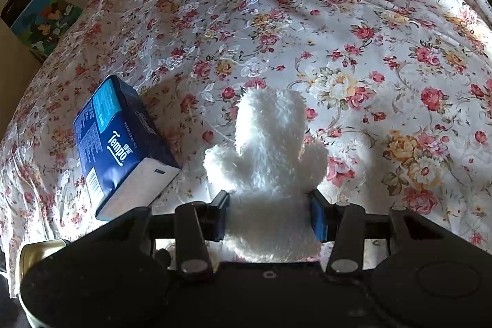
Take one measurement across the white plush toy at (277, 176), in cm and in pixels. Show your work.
Real span ≈ 5.8 cm
Endpoints: (206, 170), (321, 180)
Span in pixels = √((321 − 206)² + (180 − 170)²) = 115 px
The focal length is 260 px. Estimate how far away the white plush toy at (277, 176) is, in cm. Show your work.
Depth = focal length × real span ÷ span in pixels = 260 × 5.8 ÷ 115 = 13.1 cm
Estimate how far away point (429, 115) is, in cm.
18.3
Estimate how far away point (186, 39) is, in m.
0.358
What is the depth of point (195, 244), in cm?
6.6
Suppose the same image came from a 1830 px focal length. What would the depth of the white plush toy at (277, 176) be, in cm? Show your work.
Depth = focal length × real span ÷ span in pixels = 1830 × 5.8 ÷ 115 = 92.3 cm
